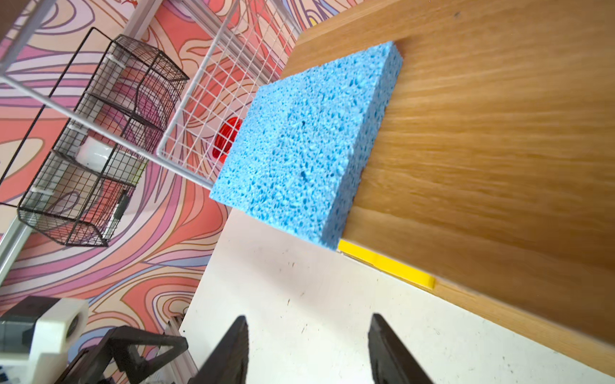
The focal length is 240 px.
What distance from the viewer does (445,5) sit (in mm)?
147

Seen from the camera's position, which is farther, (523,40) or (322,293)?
(322,293)

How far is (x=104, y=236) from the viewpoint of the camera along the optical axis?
0.461 meters

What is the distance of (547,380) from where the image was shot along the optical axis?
0.233 metres

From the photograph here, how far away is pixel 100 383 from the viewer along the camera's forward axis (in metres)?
0.262

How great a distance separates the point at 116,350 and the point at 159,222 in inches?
16.66

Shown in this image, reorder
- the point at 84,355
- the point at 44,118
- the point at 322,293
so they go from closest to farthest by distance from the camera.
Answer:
the point at 84,355 → the point at 322,293 → the point at 44,118

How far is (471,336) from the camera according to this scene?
27.7cm

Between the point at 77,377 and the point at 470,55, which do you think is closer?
the point at 470,55

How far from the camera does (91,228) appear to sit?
0.520 metres

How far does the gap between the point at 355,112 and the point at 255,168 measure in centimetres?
9.2

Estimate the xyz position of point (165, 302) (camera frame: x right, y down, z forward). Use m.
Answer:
(-0.404, 0.295, 0.680)

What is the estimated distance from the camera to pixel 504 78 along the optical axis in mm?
109

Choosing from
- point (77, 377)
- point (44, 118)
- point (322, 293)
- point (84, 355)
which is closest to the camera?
point (77, 377)

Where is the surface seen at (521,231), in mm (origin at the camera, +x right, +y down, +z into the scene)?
(76, 13, 86)

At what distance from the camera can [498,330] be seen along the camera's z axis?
0.869 ft

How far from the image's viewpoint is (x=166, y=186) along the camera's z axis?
0.637m

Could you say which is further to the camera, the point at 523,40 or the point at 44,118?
the point at 44,118

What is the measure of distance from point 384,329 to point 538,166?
7.9 cm

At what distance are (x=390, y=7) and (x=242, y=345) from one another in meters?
0.222

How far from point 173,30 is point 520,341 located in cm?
82.6

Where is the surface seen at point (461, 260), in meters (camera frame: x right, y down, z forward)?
(0.060, 0.025, 0.094)

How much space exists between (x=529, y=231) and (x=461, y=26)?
11.1 centimetres
